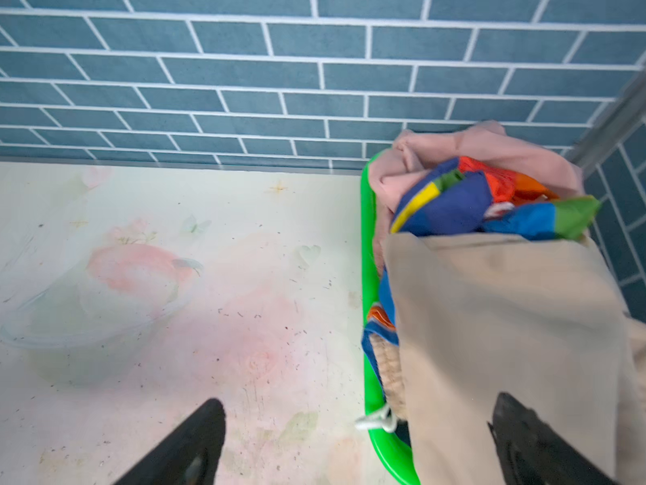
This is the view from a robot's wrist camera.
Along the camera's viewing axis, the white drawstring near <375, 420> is 227mm out.
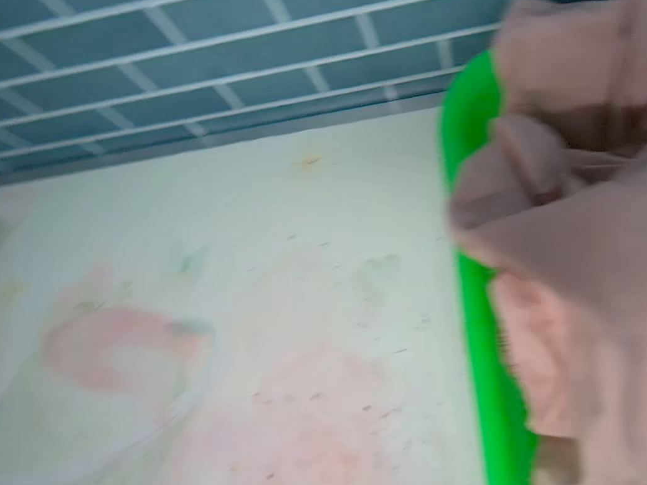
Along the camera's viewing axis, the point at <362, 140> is 439mm out.
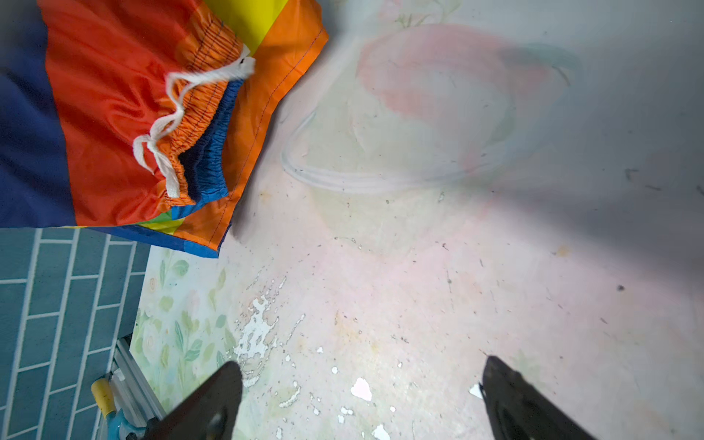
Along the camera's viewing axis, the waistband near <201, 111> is 233mm out.
